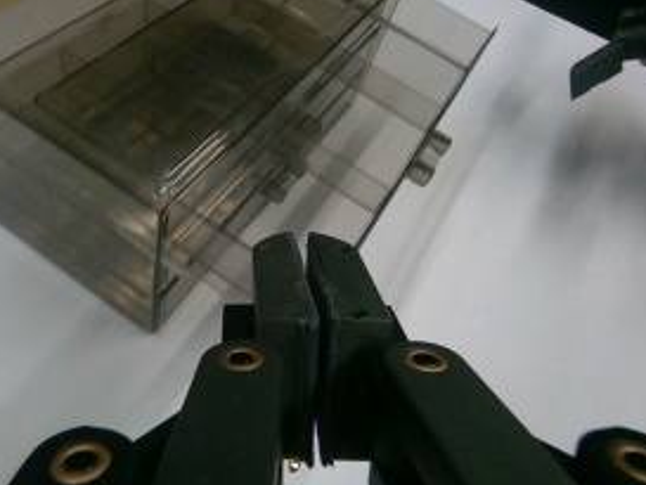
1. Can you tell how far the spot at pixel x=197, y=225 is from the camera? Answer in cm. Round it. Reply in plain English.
In camera coordinates, the spot at pixel x=197, y=225 has a depth of 18 centimetres.
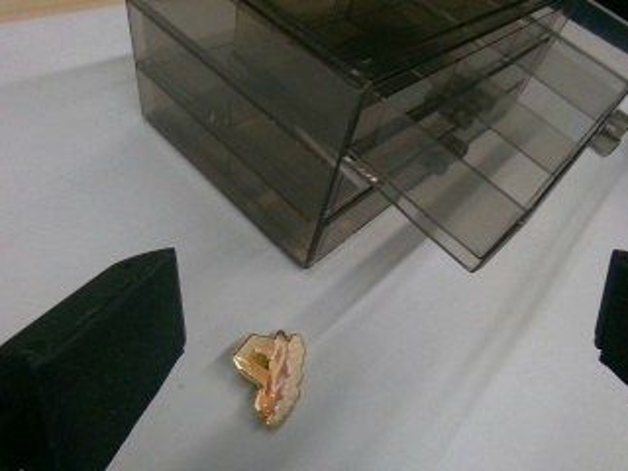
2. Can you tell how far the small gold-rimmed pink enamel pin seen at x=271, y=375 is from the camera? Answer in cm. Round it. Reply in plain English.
In camera coordinates, the small gold-rimmed pink enamel pin seen at x=271, y=375 has a depth of 17 centimetres.
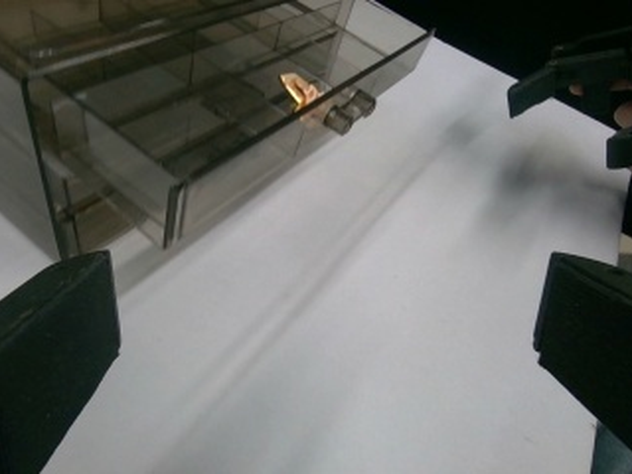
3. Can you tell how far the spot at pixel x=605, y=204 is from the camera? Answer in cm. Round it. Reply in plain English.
In camera coordinates, the spot at pixel x=605, y=204 has a depth of 40 centimetres.
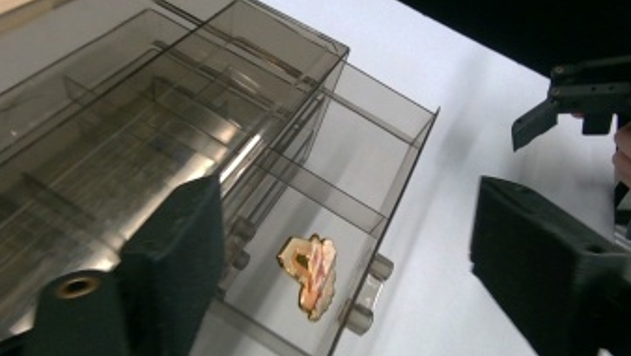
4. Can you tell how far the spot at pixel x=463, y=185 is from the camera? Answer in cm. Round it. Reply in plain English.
In camera coordinates, the spot at pixel x=463, y=185 has a depth of 34 centimetres.
